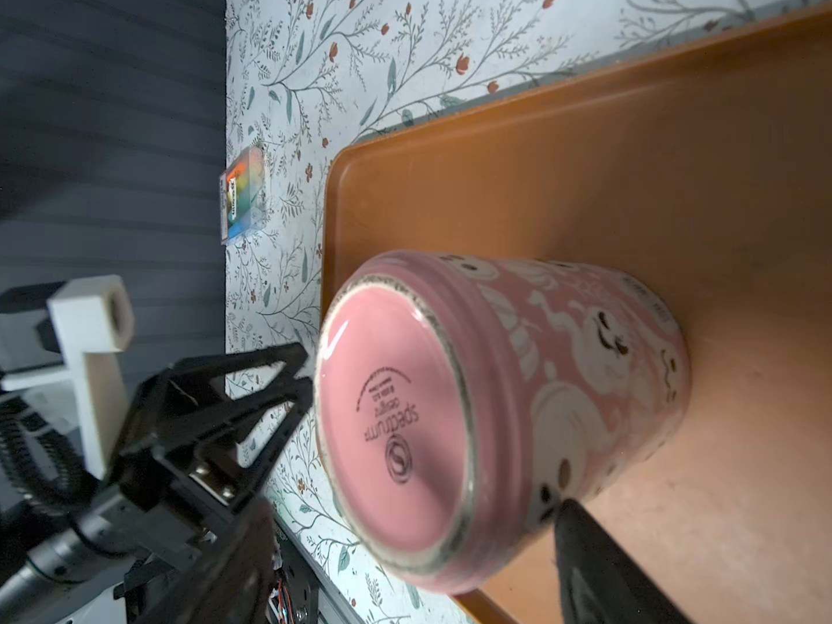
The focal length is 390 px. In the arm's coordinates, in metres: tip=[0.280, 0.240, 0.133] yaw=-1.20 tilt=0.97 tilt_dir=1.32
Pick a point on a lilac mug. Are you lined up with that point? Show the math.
Lilac mug: pixel (501, 376)
Where the gripper would land if lowered vertically: (409, 519)
Gap right in the image ≈ 0.024 m
Gap up in the image ≈ 0.035 m
Image right, in the arm's axes = (cos(yaw), sin(yaw)) = (cos(-1.20), sin(-1.20)) = (0.362, -0.932)
Image up, in the arm's axes = (-sin(yaw), cos(yaw)) = (0.932, 0.362)
Move = gap right * image right + gap up * image up = 0.024 * (0.362, -0.932) + 0.035 * (0.932, 0.362) = (0.041, -0.010) m
New position = tip + move = (0.280, 0.240) + (0.041, -0.010) = (0.321, 0.230) m
Distance to move = sqrt(0.041^2 + (-0.010)^2) = 0.042 m
Lined up (within 0.02 m)? 0.042 >= 0.02, so no
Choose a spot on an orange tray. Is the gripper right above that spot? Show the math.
Orange tray: pixel (768, 166)
Where the gripper would land if lowered vertically: (409, 519)
Gap right in the image ≈ 0.053 m
Gap up in the image ≈ 0.093 m
Image right, in the arm's axes = (cos(yaw), sin(yaw)) = (cos(-1.20), sin(-1.20)) = (0.362, -0.932)
Image up, in the arm's axes = (-sin(yaw), cos(yaw)) = (0.932, 0.362)
Move = gap right * image right + gap up * image up = 0.053 * (0.362, -0.932) + 0.093 * (0.932, 0.362) = (0.106, -0.016) m
New position = tip + move = (0.280, 0.240) + (0.106, -0.016) = (0.386, 0.224) m
Distance to move = sqrt(0.106^2 + (-0.016)^2) = 0.107 m
Lined up (within 0.02 m)? 0.107 >= 0.02, so no
